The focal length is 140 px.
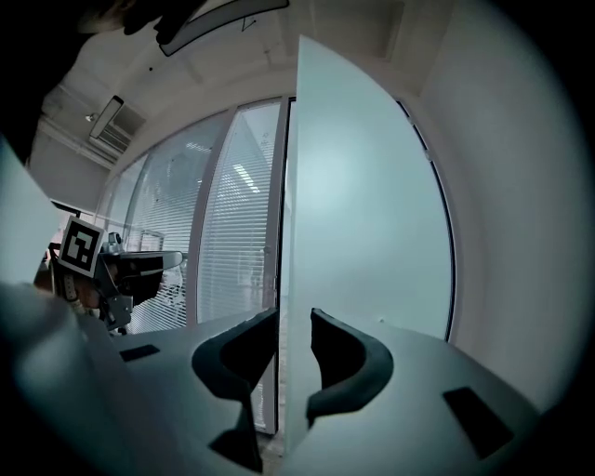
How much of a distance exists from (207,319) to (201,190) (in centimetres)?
74.5

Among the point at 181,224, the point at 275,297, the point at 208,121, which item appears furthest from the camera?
the point at 208,121

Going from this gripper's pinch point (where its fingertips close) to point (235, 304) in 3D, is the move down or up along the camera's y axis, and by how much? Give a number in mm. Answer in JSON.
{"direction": "down", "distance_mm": 265}

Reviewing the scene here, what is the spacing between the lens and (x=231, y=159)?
763 mm

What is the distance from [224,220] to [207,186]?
275 mm

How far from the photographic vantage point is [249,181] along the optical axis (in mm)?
708

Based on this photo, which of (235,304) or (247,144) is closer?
(235,304)

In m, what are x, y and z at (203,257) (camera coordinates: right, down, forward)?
(-0.495, 0.106, 0.665)

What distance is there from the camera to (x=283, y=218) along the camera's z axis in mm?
663

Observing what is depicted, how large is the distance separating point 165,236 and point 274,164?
84.1cm

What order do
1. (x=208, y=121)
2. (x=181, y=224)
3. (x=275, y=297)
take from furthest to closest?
(x=208, y=121) > (x=181, y=224) > (x=275, y=297)

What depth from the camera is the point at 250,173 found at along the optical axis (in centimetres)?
71.7

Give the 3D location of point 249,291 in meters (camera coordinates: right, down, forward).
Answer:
(-0.212, 0.246, 0.605)

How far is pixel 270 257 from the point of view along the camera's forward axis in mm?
611

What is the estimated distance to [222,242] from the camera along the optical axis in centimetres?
66.8

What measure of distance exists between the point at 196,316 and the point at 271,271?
0.514 metres

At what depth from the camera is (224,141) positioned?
31.56 inches

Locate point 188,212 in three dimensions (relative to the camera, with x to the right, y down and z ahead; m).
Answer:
(-0.658, -0.159, 0.726)

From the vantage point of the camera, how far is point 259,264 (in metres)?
0.620

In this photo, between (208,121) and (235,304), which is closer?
(235,304)

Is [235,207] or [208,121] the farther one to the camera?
[208,121]

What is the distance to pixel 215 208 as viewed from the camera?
70.9 cm

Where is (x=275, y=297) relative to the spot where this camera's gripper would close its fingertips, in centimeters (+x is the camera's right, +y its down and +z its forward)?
(-8.0, 20.9, 47.3)

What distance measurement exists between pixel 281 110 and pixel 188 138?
866 millimetres

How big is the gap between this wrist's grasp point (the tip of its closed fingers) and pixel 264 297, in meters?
0.542

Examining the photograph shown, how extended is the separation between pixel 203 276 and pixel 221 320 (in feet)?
0.808
